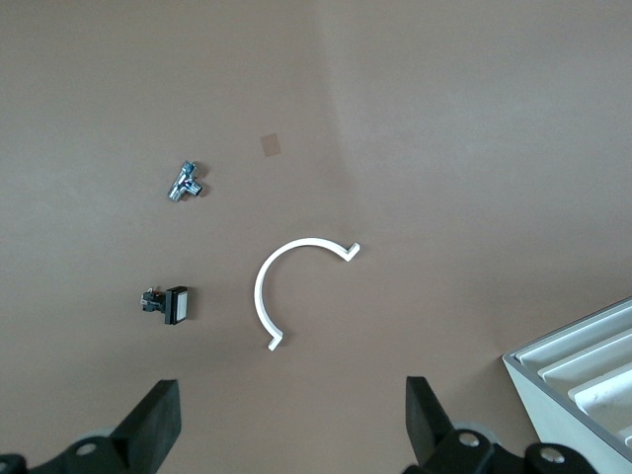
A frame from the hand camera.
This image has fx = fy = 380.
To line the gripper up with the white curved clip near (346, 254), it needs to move 4.8 cm right.
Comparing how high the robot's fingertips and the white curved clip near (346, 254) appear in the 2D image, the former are lower.
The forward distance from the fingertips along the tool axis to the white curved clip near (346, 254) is 38.2 cm.
